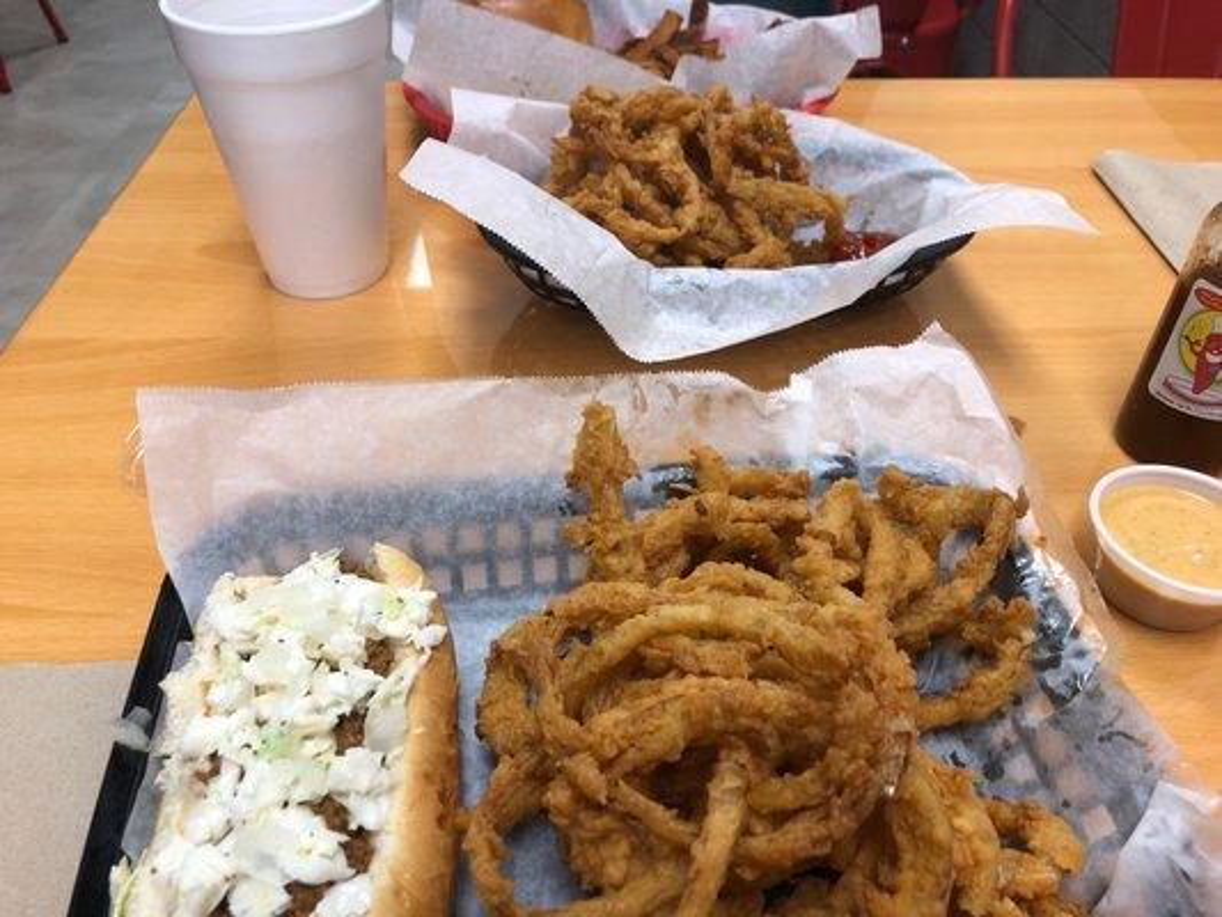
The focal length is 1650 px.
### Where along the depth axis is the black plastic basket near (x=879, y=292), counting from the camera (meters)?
Approximately 0.753 m.

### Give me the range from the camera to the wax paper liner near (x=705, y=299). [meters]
0.735 m or so.

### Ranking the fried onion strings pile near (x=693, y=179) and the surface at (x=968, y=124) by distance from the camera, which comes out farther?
The surface at (x=968, y=124), by depth.

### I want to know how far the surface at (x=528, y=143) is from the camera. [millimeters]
836 mm.

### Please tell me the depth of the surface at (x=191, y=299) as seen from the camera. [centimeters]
Close to 79.9 cm.

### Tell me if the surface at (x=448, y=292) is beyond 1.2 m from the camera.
No.

